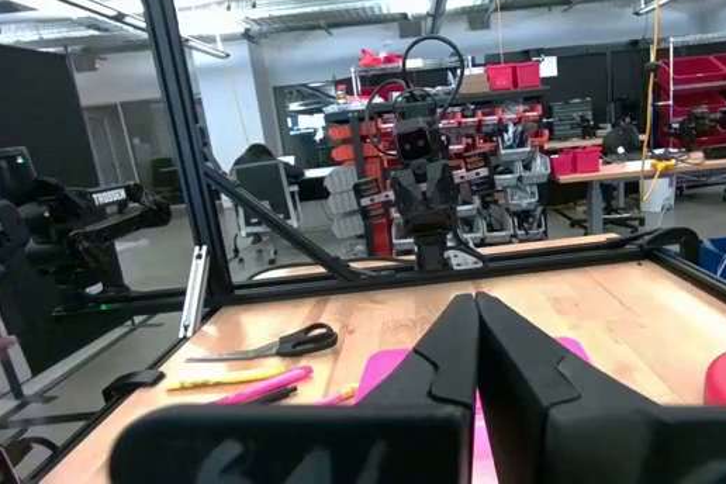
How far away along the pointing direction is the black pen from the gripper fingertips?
roughly 28.3 cm
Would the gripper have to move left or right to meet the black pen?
left
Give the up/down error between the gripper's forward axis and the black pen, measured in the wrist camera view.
down: 26.4 cm
